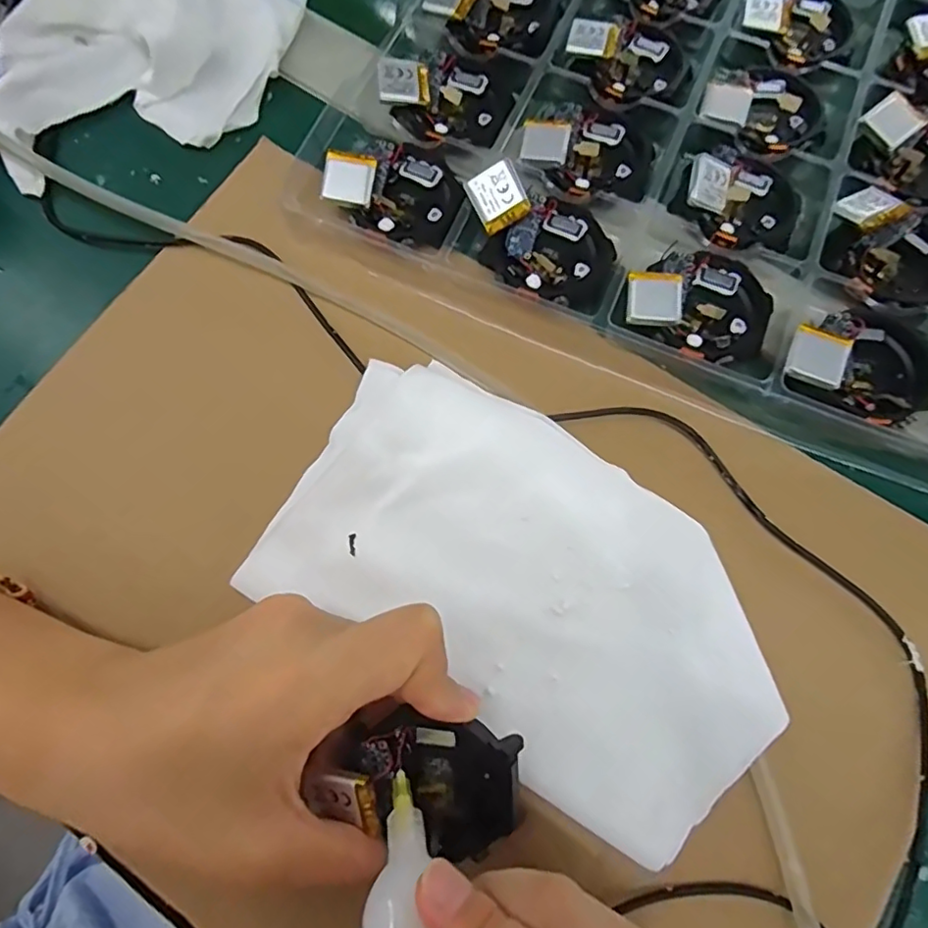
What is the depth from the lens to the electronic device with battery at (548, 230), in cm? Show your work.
Edges: (465, 186), (611, 276)
True span across the view: about 7.3 cm
Span in pixels = sqrt((611 - 465)^2 + (276 - 186)^2) = 172 px
Focal length: about 580 px
Depth = focal length * true span / span in pixels = 580 * 7.3 / 172 = 24.6 cm
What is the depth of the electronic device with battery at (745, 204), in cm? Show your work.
Edges: (681, 173), (794, 229)
True span across the view: about 5.5 cm
Span in pixels = sqrt((794 - 681)^2 + (229 - 173)^2) = 126 px
Depth = focal length * true span / span in pixels = 580 * 5.5 / 126 = 25.3 cm
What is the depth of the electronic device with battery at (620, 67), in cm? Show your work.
Edges: (570, 66), (689, 66)
True span across the view: about 5.8 cm
Span in pixels = 689 - 570 = 119 px
Depth = focal length * true span / span in pixels = 580 * 5.8 / 119 = 28.3 cm
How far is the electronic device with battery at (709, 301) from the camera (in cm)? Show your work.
Edges: (627, 284), (765, 337)
True span across the view: about 6.2 cm
Span in pixels = sqrt((765 - 627)^2 + (337 - 284)^2) = 148 px
Depth = focal length * true span / span in pixels = 580 * 6.2 / 148 = 24.3 cm
